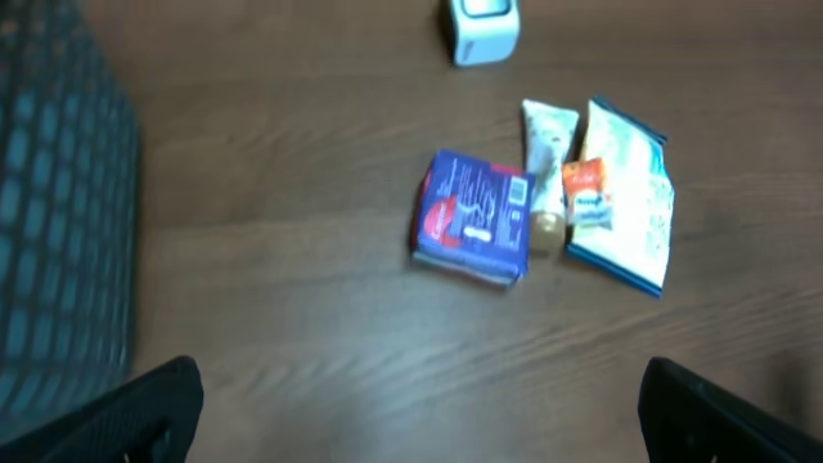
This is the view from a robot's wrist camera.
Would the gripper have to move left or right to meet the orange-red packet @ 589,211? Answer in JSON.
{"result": "right"}
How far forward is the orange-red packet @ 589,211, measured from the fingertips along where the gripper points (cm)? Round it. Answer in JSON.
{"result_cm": 35}
